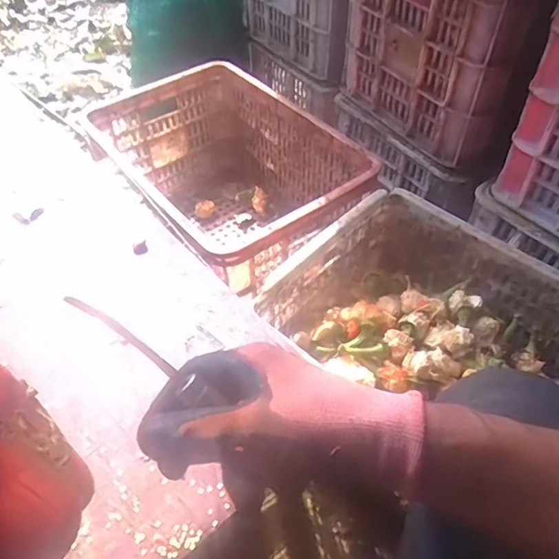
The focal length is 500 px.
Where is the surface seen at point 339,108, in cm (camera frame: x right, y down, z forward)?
(12.3, -34.8, 101.3)

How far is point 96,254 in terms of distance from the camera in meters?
0.624

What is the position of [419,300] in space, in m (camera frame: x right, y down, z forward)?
(0.218, 0.033, 0.776)

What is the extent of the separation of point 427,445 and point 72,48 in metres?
2.008

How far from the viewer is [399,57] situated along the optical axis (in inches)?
32.90

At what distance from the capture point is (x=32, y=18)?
2000 mm

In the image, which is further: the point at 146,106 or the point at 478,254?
the point at 146,106

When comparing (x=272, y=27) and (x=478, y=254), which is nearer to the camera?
(x=478, y=254)

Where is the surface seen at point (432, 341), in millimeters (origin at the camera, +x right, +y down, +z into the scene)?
(226, 91, 735)

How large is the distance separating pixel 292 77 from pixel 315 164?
0.240 m

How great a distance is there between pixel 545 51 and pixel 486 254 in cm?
27.3

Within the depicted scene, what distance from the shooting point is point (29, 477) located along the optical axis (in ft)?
0.840

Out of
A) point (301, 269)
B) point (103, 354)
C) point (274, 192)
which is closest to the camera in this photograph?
point (103, 354)

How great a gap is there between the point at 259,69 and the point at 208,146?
0.219 metres

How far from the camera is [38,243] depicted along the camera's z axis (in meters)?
0.637

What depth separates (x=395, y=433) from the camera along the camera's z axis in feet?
0.864

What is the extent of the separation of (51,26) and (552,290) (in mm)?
2073

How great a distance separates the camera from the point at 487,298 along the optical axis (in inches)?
31.04

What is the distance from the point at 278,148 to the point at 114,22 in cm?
126.5

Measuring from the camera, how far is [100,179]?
0.733m

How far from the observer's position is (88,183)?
723 millimetres

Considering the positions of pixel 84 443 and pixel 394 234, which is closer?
pixel 84 443

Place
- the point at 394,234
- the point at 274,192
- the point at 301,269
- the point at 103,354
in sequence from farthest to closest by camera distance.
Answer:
1. the point at 274,192
2. the point at 394,234
3. the point at 301,269
4. the point at 103,354
